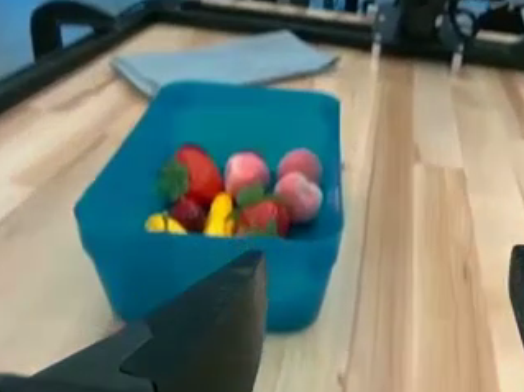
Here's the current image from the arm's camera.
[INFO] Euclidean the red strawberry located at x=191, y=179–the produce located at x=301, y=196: 7.4 cm.
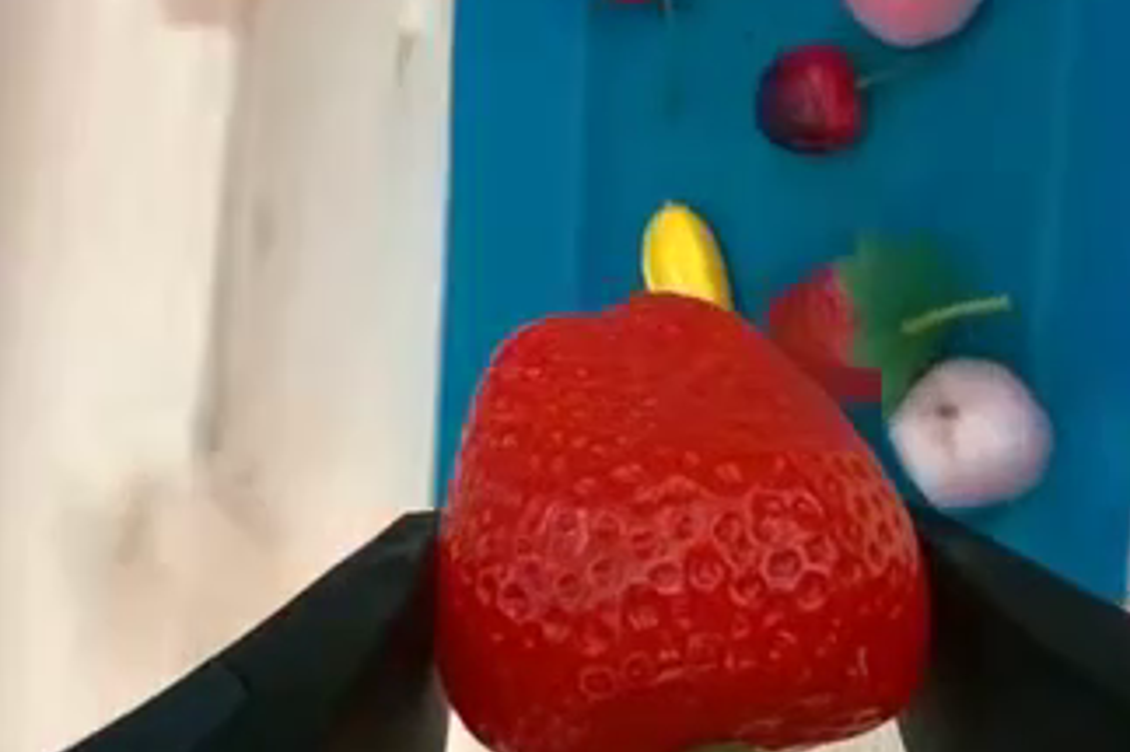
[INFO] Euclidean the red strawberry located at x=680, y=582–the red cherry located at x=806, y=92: 18.2 cm.
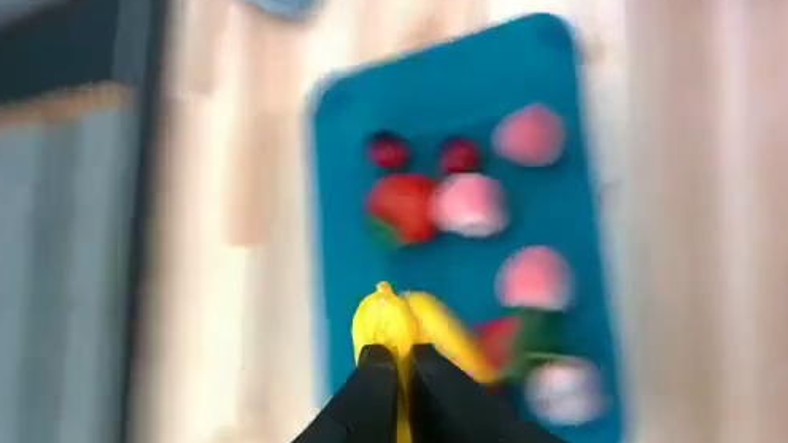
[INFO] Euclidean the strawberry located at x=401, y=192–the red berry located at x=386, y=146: 3.5 cm.
